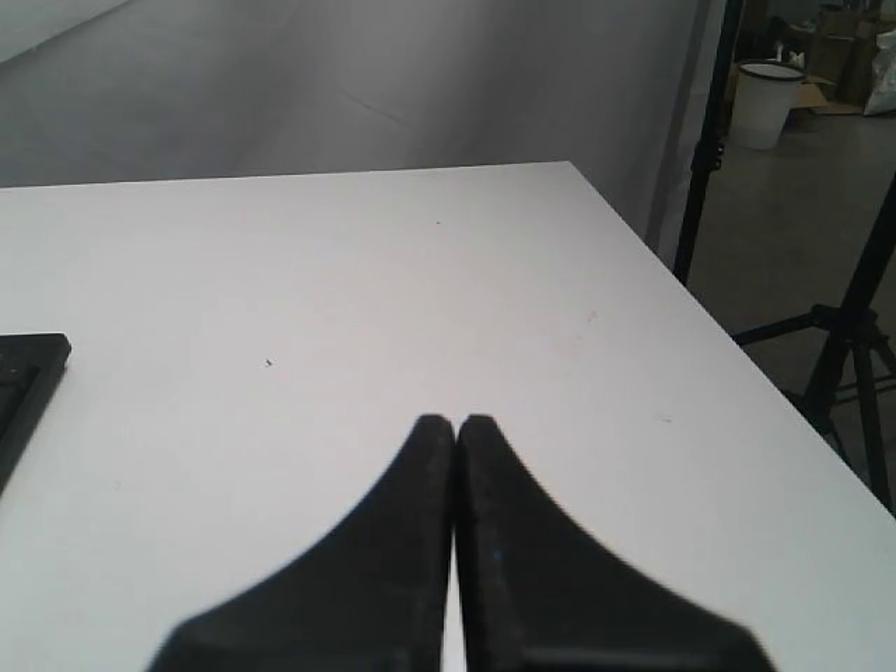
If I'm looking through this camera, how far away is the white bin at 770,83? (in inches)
119.0 in
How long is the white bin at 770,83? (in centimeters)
41.2 cm
